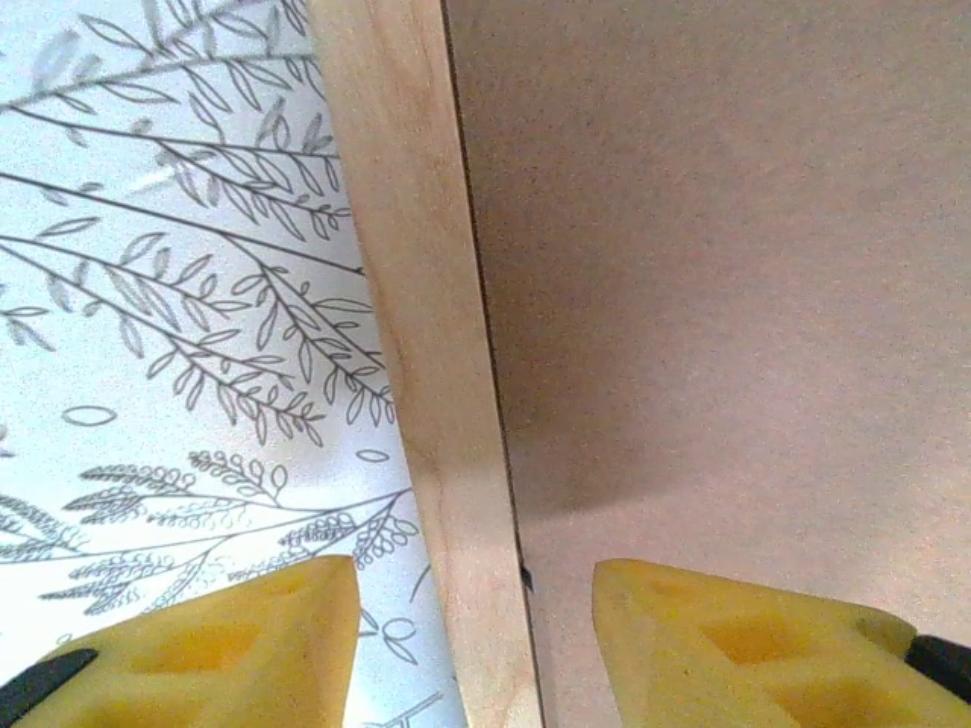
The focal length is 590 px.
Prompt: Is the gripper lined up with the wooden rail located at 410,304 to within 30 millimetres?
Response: no

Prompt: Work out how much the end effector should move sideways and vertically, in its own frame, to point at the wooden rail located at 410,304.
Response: left 13 millimetres, up 44 millimetres

